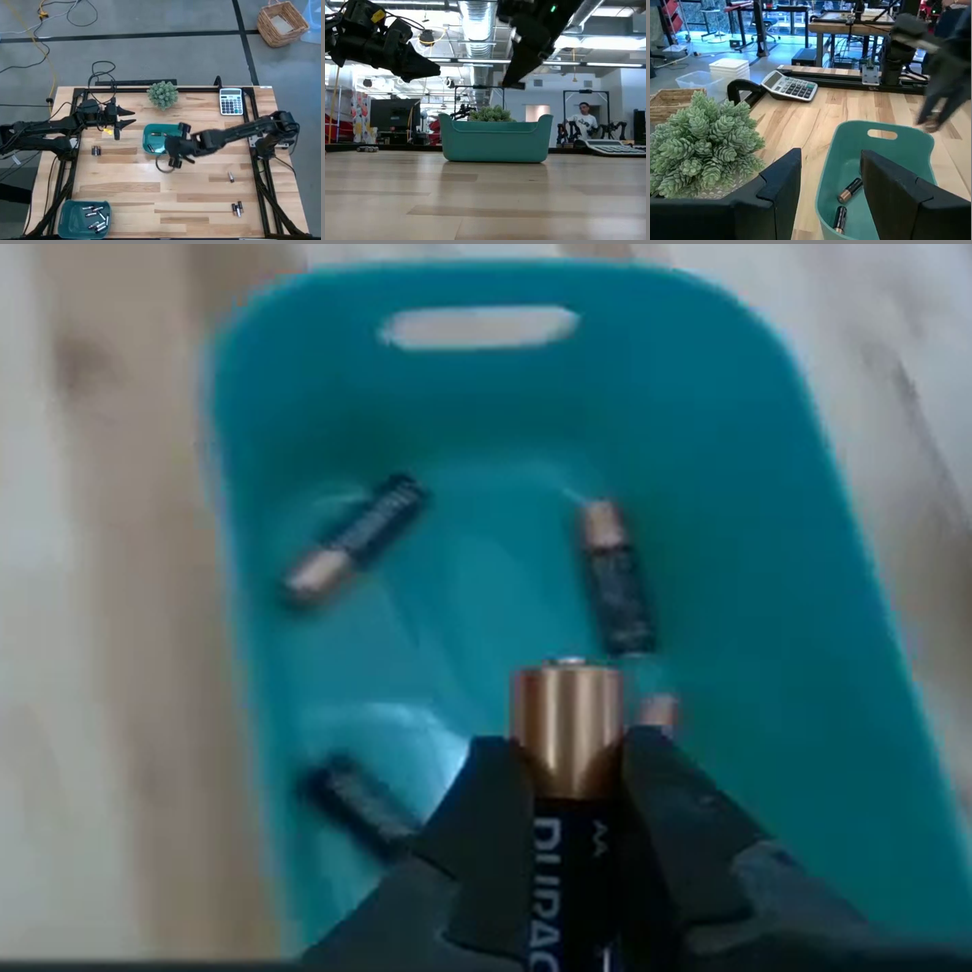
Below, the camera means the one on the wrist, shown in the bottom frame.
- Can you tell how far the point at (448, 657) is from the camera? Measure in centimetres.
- 25.4 centimetres
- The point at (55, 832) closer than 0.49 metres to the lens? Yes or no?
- Yes
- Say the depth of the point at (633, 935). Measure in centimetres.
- 6.3 centimetres
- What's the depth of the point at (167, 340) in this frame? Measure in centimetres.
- 26.3 centimetres
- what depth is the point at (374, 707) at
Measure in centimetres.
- 24.3 centimetres
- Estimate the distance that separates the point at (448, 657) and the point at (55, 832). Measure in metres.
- 0.112 metres
